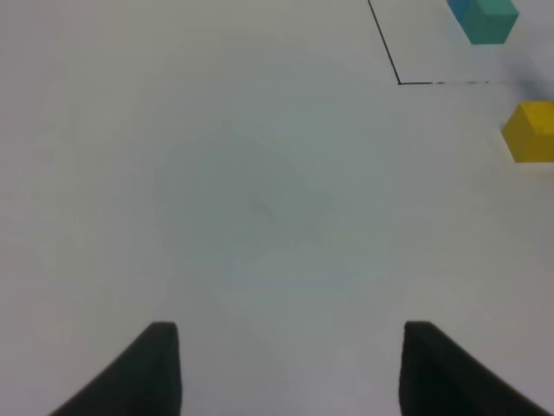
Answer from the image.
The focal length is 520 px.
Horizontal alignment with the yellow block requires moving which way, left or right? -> Right
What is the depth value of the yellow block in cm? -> Approx. 47.4 centimeters
